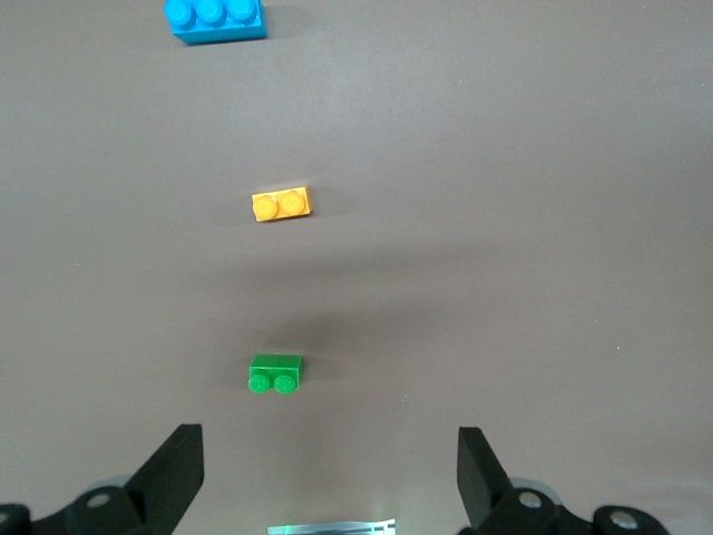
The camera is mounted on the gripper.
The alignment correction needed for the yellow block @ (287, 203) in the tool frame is 7 cm to the left and 11 cm up.
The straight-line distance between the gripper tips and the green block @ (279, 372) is 39 cm.
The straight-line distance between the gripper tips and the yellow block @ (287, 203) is 36 cm.
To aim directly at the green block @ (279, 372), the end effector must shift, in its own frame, down.
